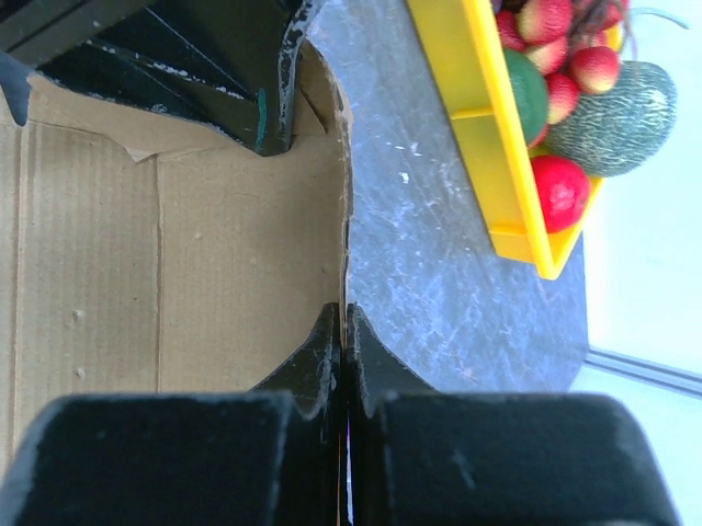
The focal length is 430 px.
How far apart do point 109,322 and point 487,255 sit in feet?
1.17

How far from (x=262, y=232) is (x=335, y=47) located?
0.16 metres

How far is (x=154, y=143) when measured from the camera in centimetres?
16.9

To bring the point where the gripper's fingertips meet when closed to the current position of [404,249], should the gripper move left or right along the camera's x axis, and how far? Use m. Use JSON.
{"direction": "right", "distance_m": 0.046}

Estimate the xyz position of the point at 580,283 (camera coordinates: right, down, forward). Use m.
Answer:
(0.360, 0.030, 0.661)

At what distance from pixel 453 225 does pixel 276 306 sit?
0.25m

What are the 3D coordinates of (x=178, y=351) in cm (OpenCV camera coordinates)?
(-7.4, 3.8, 18.6)

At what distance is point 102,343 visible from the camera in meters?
0.17

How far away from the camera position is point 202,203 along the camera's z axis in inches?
6.86

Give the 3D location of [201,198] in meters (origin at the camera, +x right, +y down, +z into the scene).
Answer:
(-0.060, -0.026, 0.174)

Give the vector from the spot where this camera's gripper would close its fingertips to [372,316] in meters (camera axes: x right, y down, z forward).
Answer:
(0.020, 0.022, 0.178)

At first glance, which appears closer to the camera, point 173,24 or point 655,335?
point 173,24

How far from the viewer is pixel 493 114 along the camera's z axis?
0.31 metres

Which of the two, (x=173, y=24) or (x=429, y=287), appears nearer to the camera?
(x=173, y=24)

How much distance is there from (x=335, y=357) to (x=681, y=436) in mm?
761

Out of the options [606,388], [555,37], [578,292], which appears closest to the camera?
[555,37]

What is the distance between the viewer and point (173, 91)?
0.11 meters

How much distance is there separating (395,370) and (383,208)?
0.24 m

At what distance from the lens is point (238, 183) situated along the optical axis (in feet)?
0.55

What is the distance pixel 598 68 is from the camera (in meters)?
0.34

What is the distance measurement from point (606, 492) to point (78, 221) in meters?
0.19

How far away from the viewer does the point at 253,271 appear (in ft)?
0.56

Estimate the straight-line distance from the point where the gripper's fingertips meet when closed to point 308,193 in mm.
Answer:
46

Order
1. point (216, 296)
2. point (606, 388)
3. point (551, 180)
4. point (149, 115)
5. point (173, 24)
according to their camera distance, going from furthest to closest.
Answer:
point (606, 388) > point (551, 180) > point (216, 296) > point (149, 115) > point (173, 24)

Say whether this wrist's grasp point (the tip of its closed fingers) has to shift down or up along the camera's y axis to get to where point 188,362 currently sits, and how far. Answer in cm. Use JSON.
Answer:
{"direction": "down", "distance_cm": 2.4}

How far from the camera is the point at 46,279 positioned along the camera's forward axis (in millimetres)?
161
